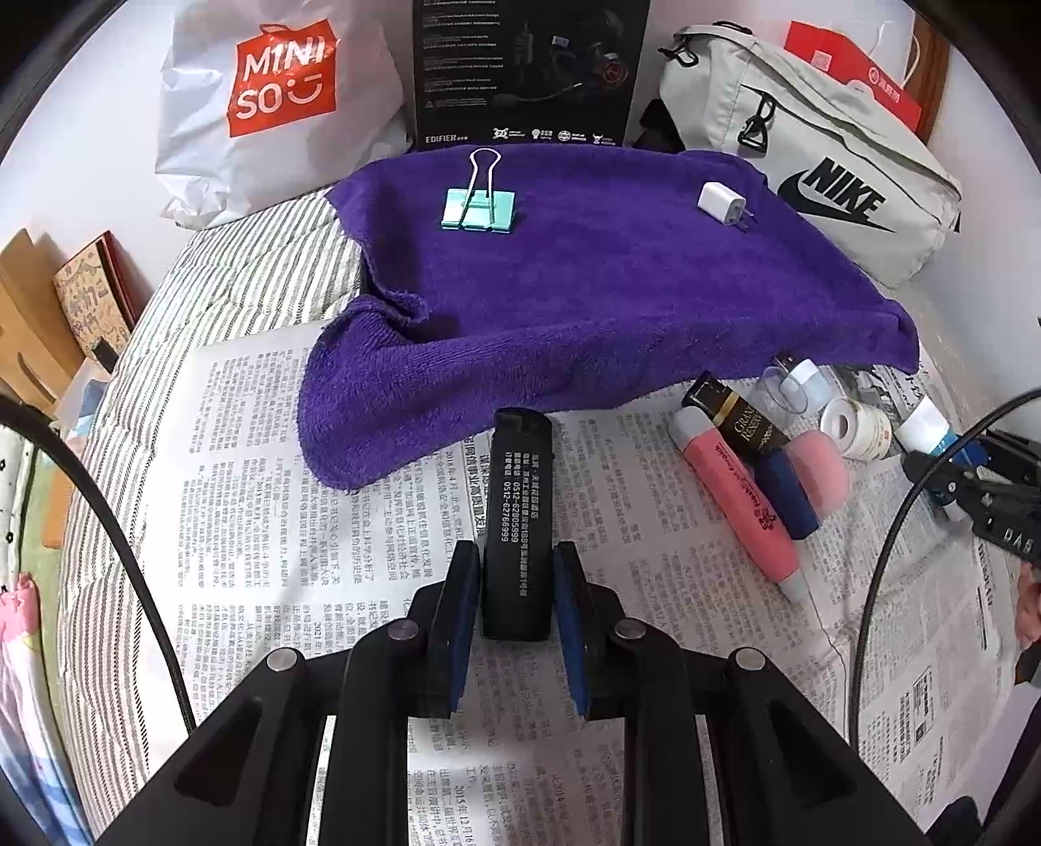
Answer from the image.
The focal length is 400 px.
If the gripper picked up the green binder clip, would it bring it closer to the camera or farther from the camera to place it at the black lighter?
closer
Left or right: which way does the pink tube travel to reach the black lighter in this shot?
left
The pink tube stays put while the green binder clip is moved to it. Is that move closer to the camera or farther from the camera?
closer
